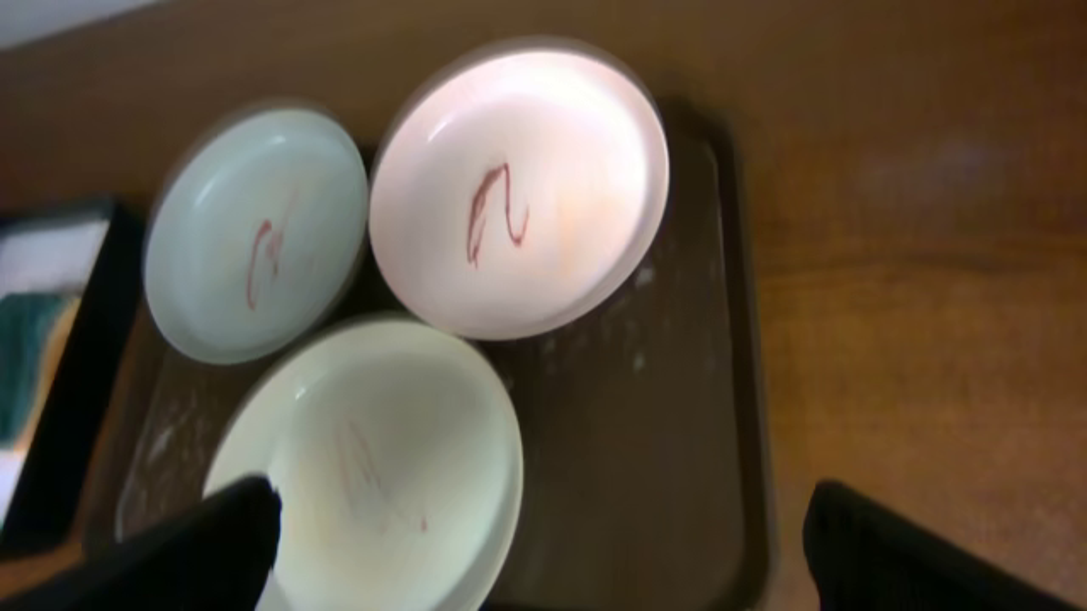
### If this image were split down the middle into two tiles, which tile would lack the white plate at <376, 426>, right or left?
right

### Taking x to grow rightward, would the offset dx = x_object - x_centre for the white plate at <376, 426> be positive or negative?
negative

